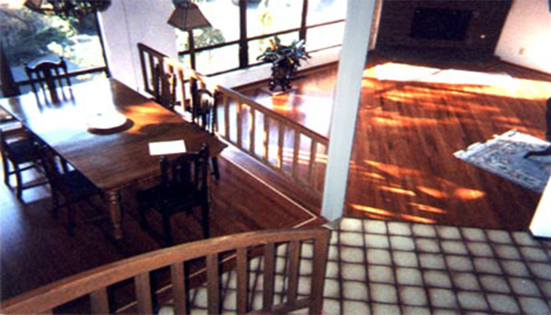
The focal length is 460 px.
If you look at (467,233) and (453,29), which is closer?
(467,233)

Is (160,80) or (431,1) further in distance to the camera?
(431,1)

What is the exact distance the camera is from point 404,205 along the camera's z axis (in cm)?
450

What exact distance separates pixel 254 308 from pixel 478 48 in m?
7.68

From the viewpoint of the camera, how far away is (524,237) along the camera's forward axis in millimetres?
4086

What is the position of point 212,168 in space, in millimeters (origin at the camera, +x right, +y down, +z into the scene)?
(-658, 110, 4738)

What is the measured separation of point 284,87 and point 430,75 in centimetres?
270

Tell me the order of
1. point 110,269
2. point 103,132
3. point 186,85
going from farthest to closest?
1. point 186,85
2. point 103,132
3. point 110,269

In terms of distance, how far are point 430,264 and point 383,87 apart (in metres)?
4.33

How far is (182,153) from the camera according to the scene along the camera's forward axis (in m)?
3.71

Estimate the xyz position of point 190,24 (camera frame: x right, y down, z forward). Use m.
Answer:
(-0.96, -1.49, 5.12)

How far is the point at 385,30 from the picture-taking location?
9.01 metres

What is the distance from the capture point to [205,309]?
10.3 feet

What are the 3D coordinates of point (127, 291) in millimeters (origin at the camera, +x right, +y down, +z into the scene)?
(-1058, 962, 3273)

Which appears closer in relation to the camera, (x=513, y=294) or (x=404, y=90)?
(x=513, y=294)

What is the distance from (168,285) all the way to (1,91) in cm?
354

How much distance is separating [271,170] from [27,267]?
7.74 feet

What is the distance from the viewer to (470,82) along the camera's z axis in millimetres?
7801

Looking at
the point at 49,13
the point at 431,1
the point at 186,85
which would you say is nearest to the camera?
the point at 49,13

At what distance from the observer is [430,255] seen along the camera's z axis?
3795 millimetres

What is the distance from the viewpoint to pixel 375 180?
16.1ft

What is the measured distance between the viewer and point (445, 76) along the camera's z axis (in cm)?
802

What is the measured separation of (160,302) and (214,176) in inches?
64.7
